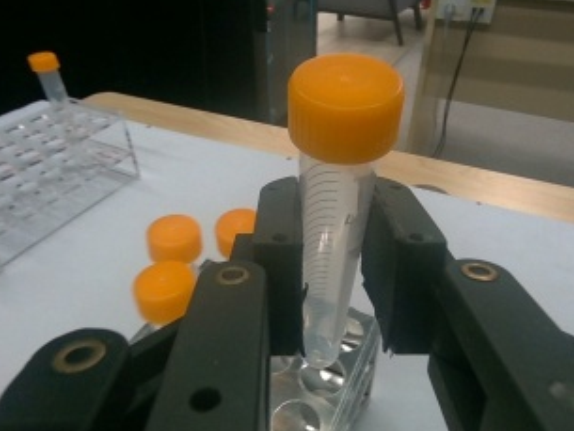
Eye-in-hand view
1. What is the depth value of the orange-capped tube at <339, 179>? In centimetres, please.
The z-distance from the camera to the orange-capped tube at <339, 179> is 7.1 cm.
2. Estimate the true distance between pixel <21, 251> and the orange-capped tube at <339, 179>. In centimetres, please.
The estimated distance from the orange-capped tube at <339, 179> to pixel <21, 251> is 35.3 cm.
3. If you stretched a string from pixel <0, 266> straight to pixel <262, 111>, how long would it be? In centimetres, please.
Going straight from pixel <0, 266> to pixel <262, 111> covers 147.2 cm.
